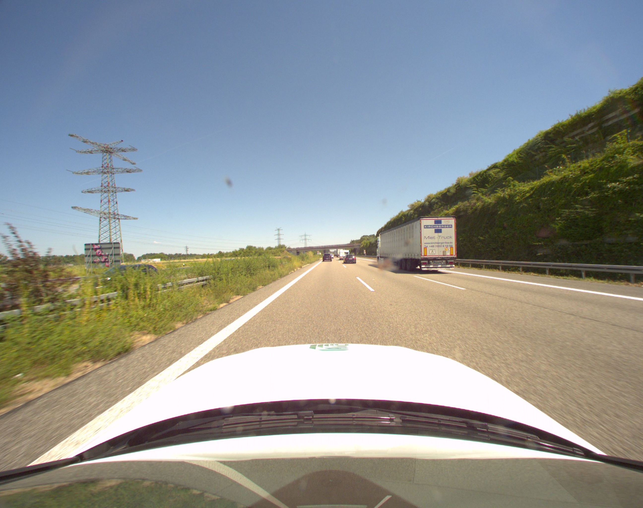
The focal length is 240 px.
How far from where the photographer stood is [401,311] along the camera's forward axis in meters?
6.20

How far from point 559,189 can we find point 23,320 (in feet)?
85.2

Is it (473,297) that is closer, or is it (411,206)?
(473,297)

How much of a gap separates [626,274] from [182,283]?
20090 millimetres

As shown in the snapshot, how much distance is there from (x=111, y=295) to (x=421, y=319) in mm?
6857

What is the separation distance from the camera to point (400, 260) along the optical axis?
22173 millimetres

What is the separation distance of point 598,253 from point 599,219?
6.90ft

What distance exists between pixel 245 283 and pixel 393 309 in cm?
697

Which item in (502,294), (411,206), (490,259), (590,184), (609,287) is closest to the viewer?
(502,294)

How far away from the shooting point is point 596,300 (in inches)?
279

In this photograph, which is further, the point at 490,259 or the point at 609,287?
the point at 490,259

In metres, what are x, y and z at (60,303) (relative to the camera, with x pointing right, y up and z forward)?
(-4.46, -0.84, 4.05)

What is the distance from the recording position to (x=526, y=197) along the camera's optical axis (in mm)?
20318

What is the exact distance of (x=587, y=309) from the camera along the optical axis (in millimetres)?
6017

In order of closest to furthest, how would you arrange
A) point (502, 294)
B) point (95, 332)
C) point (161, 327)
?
point (95, 332) < point (161, 327) < point (502, 294)

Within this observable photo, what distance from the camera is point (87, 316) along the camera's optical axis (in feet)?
13.3

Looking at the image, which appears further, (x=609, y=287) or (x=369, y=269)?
(x=369, y=269)

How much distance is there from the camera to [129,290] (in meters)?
5.69

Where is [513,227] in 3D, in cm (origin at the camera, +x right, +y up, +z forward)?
(1670, 217, 2141)

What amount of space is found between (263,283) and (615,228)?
20032 mm

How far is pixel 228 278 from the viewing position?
1005cm

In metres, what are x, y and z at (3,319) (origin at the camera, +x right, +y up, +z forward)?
(-4.83, -0.98, 3.61)

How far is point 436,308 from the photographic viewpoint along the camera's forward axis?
20.8 ft
